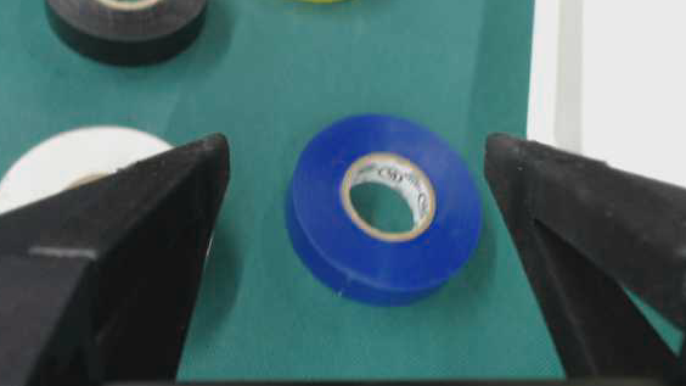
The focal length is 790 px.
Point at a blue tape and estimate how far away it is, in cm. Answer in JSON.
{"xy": [318, 210], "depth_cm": 29.2}
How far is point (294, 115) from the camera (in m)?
0.34
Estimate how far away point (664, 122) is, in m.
0.37
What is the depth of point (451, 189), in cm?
30.9
